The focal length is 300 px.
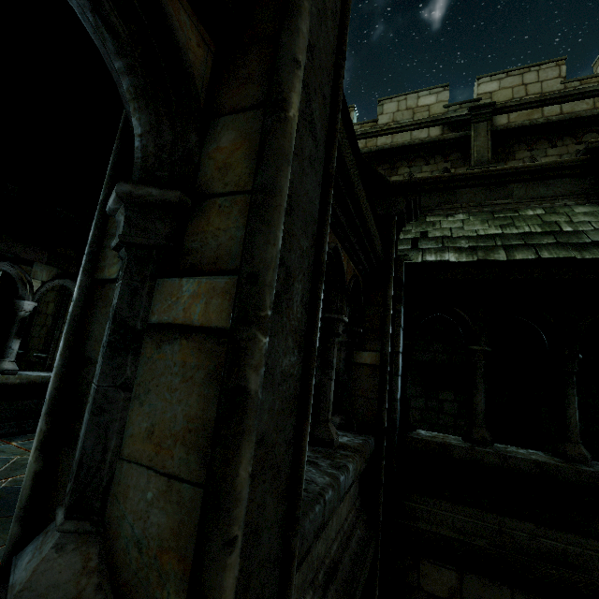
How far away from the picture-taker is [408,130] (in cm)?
971

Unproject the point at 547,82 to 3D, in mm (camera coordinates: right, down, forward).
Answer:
(7019, -6144, 8492)

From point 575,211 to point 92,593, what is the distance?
636 cm

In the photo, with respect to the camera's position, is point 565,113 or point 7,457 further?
point 565,113

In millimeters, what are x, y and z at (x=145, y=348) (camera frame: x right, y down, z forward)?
(-491, 157, 956)

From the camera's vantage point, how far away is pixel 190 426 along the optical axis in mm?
829

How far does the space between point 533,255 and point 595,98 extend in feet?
26.0

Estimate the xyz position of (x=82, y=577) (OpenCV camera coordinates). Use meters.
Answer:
(-0.57, 0.73, 0.79)

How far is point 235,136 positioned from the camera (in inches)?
40.4

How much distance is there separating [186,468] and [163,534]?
0.17 metres

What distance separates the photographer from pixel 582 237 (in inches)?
156

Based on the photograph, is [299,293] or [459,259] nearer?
[299,293]

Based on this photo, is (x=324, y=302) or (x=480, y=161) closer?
(x=324, y=302)

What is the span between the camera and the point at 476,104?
339 inches

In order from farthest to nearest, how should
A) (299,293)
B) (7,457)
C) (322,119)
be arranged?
(7,457), (322,119), (299,293)

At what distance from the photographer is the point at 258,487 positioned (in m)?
0.86

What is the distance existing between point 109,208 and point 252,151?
56 centimetres

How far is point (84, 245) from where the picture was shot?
6.02 meters

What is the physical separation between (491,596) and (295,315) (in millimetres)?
4382

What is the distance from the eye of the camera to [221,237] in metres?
0.95

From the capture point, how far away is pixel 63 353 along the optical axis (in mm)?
1042

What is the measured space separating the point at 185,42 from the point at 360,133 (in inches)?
420

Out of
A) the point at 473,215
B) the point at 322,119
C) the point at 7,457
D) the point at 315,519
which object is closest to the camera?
the point at 322,119
